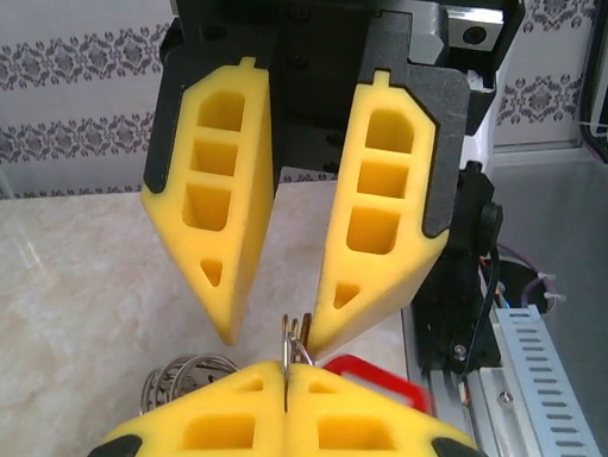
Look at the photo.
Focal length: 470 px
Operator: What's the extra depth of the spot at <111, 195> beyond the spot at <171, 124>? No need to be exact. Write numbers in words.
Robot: Sixty-five centimetres
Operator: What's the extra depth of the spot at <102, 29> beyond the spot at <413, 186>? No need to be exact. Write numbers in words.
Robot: Fifty-eight centimetres
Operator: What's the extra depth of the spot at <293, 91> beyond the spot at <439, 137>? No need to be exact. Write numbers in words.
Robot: Four centimetres
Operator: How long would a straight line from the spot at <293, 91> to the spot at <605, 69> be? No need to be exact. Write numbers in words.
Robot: Sixty-five centimetres
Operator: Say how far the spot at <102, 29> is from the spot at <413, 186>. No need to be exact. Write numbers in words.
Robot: Seventy-two centimetres
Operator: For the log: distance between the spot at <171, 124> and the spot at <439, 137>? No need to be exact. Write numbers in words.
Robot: Six centimetres
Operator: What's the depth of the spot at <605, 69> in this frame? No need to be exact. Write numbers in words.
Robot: Sixty-three centimetres
